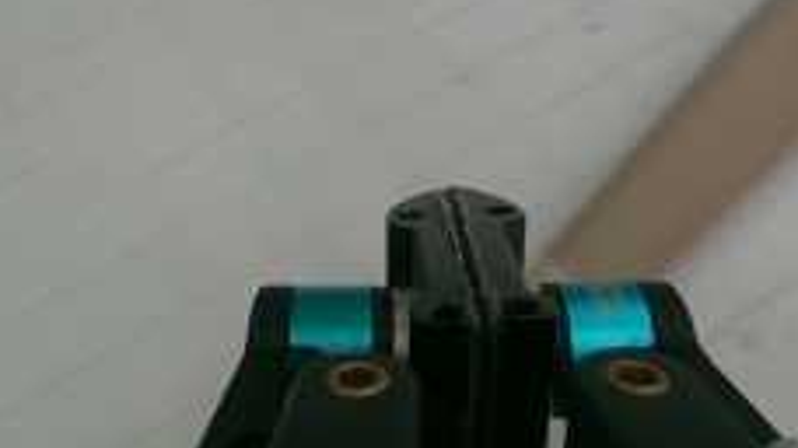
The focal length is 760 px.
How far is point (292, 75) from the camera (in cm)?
18.1
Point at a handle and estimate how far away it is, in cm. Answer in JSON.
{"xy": [764, 75], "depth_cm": 15.2}
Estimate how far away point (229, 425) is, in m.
0.072
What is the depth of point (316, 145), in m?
0.166
